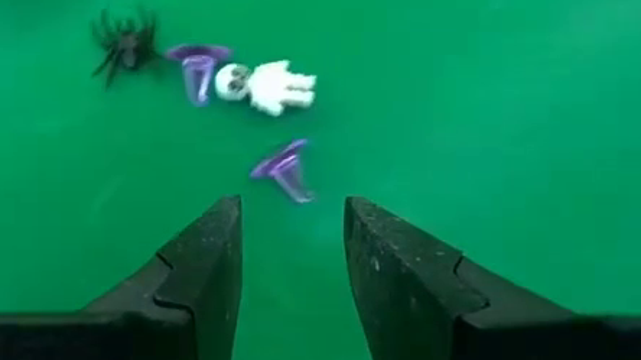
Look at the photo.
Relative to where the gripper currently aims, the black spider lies 5.9 cm left and 2.7 cm up.
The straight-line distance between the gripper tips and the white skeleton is 7.2 cm.
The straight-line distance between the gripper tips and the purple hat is 6.4 cm.
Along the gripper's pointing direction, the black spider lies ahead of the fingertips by 8.4 cm.
